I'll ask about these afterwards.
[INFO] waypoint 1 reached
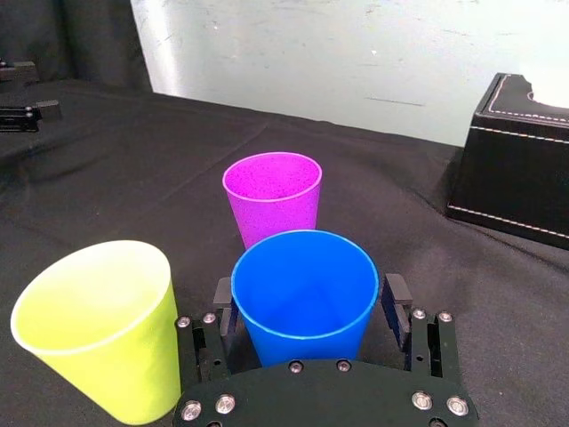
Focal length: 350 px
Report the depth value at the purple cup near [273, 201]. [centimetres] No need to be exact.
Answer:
The depth of the purple cup near [273, 201] is 19 cm.
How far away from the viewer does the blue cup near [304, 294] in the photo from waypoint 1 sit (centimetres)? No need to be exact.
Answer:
Seen from the camera, the blue cup near [304, 294] in the photo from waypoint 1 lies at a depth of 20 cm.
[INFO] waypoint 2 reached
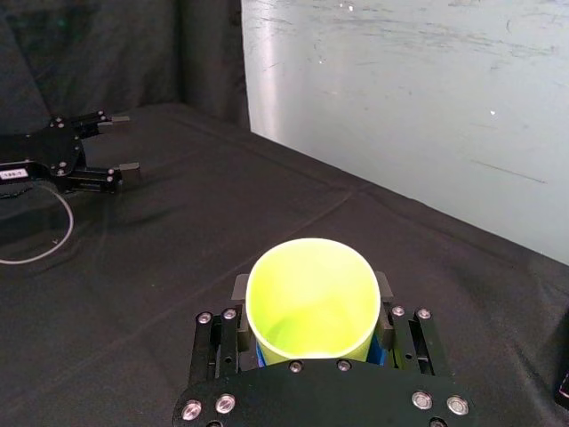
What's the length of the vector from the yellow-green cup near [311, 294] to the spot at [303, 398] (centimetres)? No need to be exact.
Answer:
The segment joining the yellow-green cup near [311, 294] and the spot at [303, 398] has a length of 8 cm.
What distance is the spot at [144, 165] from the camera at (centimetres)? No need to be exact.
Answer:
The spot at [144, 165] appears at a camera distance of 55 cm.
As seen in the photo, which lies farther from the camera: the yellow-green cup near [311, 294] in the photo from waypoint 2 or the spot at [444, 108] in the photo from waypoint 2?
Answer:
Between the yellow-green cup near [311, 294] in the photo from waypoint 2 and the spot at [444, 108] in the photo from waypoint 2, the one lying at greater depth is the spot at [444, 108] in the photo from waypoint 2.
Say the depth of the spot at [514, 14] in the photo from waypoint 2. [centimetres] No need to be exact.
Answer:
The distance between the camera and the spot at [514, 14] in the photo from waypoint 2 comes out to 50 cm.
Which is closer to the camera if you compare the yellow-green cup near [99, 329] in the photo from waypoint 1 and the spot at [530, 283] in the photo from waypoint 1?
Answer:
Comparing the yellow-green cup near [99, 329] in the photo from waypoint 1 and the spot at [530, 283] in the photo from waypoint 1, the smaller distance from the camera belongs to the yellow-green cup near [99, 329] in the photo from waypoint 1.
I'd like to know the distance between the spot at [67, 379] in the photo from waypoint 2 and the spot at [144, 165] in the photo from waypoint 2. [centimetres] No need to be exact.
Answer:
The distance from the spot at [67, 379] in the photo from waypoint 2 to the spot at [144, 165] in the photo from waypoint 2 is 36 cm.
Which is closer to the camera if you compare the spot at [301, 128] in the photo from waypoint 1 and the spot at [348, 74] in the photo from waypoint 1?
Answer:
Between the spot at [348, 74] in the photo from waypoint 1 and the spot at [301, 128] in the photo from waypoint 1, the nearer to the camera turns out to be the spot at [301, 128] in the photo from waypoint 1.
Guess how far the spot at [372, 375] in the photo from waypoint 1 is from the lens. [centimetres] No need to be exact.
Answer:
The spot at [372, 375] in the photo from waypoint 1 has a depth from the camera of 12 cm.
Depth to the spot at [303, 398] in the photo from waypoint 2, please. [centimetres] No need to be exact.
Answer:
The spot at [303, 398] in the photo from waypoint 2 sits 11 cm from the camera.
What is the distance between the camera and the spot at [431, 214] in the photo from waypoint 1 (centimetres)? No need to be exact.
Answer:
Along the camera's viewing axis, the spot at [431, 214] in the photo from waypoint 1 is 31 cm out.
